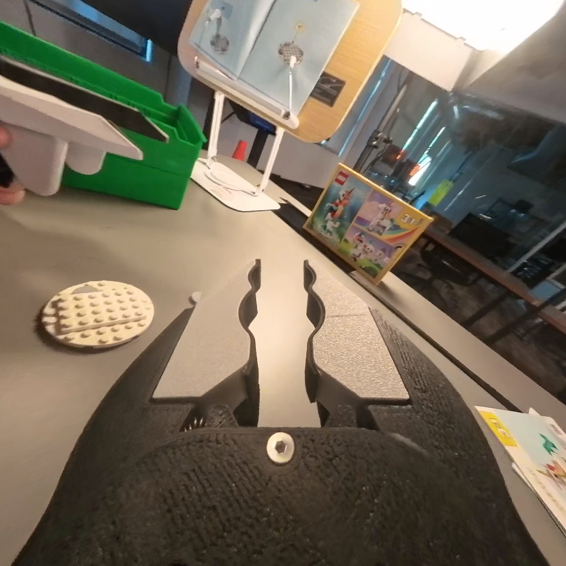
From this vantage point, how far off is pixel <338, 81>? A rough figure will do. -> approximately 0.4 m
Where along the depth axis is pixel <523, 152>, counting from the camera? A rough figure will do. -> approximately 4.3 m
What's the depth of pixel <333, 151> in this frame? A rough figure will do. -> approximately 4.6 m
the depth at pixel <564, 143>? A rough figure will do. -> approximately 3.9 m
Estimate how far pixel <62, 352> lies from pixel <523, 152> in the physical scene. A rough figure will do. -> approximately 6.6 m
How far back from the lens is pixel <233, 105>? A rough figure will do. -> approximately 1.4 m
